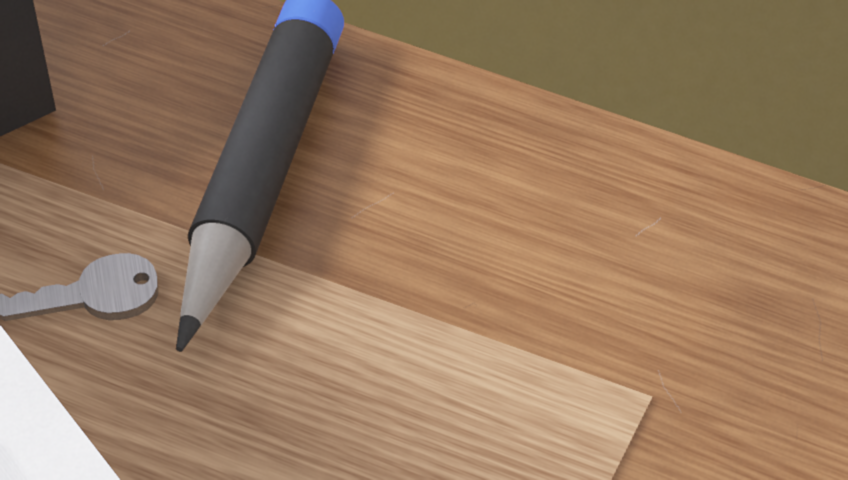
depth order the point at <698, 355> vs the point at <759, 5> - farther - the point at <759, 5>
depth to the marker at pixel <257, 156> - 475 mm
distance the point at <156, 153> to the key at pixel <93, 291> - 52 mm
which nearer the point at <534, 52> or the key at pixel <93, 291> - the key at pixel <93, 291>
distance between the marker at pixel <257, 156> and the point at <759, 5> - 1090 mm
the point at <11, 125> distance from lens - 504 mm
the point at <156, 153> depth (from camera) - 502 mm
